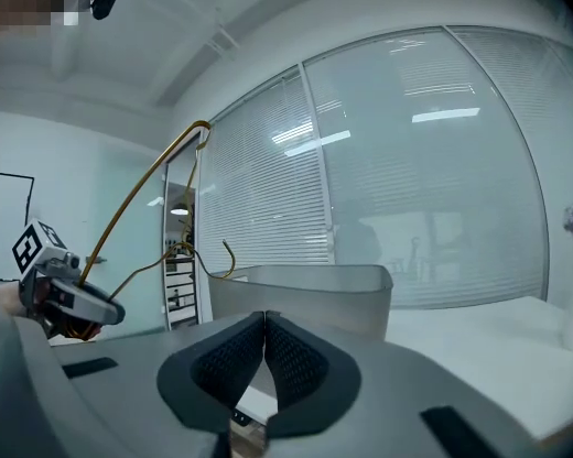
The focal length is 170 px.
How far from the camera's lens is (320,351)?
0.218 ft

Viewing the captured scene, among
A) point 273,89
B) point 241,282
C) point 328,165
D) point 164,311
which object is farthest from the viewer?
point 164,311

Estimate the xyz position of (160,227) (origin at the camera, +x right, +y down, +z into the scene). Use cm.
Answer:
(-155.9, -1.6, 172.5)

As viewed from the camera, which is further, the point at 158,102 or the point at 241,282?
the point at 158,102

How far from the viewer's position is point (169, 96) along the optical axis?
1.693m

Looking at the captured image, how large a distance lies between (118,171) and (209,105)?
52.46 inches

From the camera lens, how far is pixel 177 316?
1.773 meters

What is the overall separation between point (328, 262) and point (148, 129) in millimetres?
2787

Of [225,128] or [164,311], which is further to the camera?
[164,311]

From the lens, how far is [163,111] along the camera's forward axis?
5.956 feet

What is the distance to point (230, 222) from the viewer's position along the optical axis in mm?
1114

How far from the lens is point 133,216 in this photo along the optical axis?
57.85 inches

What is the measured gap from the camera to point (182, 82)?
1576 mm

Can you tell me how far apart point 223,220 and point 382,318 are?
3.740ft

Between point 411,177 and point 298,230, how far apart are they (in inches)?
22.90

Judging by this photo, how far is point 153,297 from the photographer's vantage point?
1.558 metres

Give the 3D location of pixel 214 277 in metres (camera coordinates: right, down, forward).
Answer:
(-0.143, 0.100, 0.307)

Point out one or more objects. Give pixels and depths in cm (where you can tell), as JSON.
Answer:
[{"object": "hanger", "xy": [125, 203]}, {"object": "bin", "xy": [300, 294], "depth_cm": 21.6}]
